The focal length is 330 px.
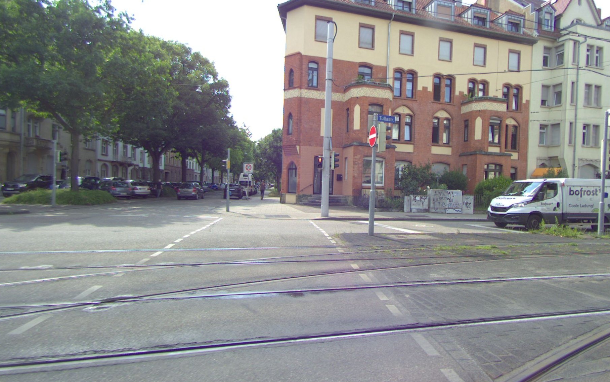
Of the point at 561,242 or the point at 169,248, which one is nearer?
the point at 169,248

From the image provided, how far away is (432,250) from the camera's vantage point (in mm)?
7609

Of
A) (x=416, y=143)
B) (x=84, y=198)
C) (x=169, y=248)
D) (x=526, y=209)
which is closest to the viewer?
(x=169, y=248)

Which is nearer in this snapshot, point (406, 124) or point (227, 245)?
point (227, 245)

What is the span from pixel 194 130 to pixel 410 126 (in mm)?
19681

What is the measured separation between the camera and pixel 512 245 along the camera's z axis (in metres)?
8.71

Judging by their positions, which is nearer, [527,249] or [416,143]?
[527,249]

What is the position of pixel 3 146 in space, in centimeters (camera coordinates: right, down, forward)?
(-2890, -413, 3210)

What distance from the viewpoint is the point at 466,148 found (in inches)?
1060

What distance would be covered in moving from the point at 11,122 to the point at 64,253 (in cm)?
3623

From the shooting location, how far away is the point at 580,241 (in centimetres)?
978

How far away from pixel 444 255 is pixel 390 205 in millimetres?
13755

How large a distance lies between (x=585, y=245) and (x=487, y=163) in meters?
20.0

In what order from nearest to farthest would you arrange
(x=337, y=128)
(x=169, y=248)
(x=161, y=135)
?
(x=169, y=248), (x=337, y=128), (x=161, y=135)

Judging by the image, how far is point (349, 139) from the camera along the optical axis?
78.8ft

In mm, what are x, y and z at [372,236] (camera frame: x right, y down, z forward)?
(1899, 1234, 9259)

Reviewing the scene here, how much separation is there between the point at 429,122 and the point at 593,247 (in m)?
19.9

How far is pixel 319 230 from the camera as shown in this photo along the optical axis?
10742mm

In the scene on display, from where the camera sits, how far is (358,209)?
19624 millimetres

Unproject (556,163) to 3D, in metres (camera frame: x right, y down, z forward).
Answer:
(22.83, -2.43, 29.70)

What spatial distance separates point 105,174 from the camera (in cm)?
5131

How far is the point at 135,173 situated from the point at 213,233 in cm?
6043

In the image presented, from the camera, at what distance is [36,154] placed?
36.9m
